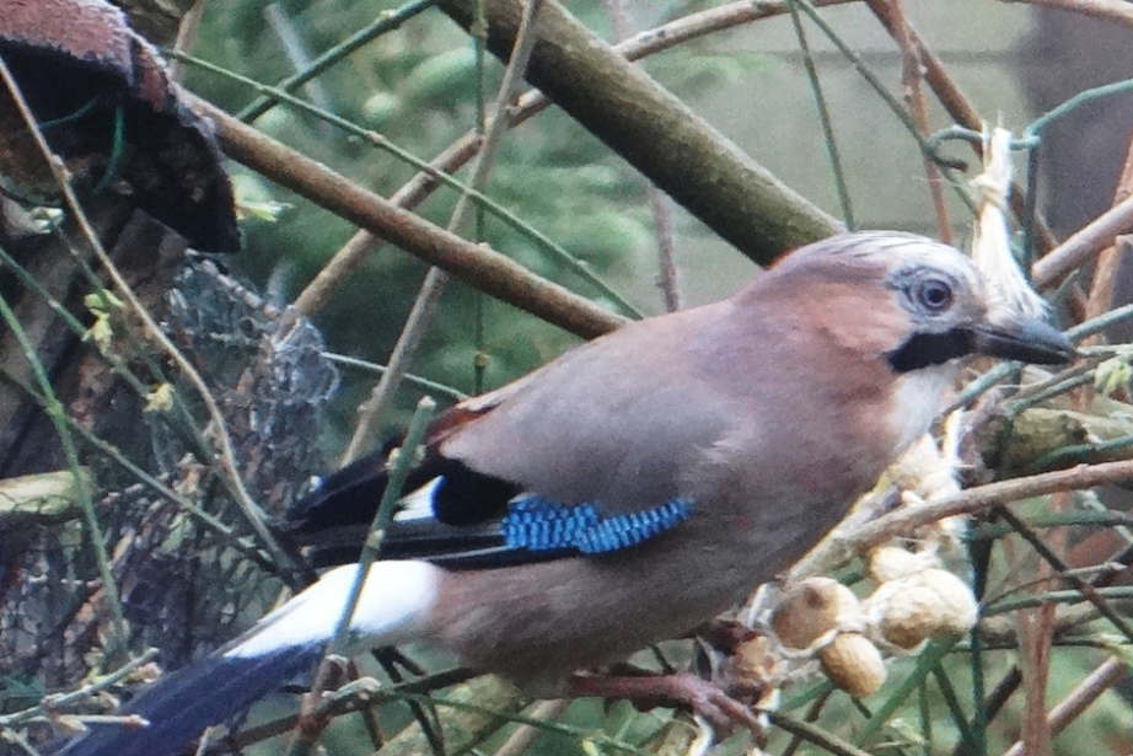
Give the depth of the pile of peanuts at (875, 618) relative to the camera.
0.594 m
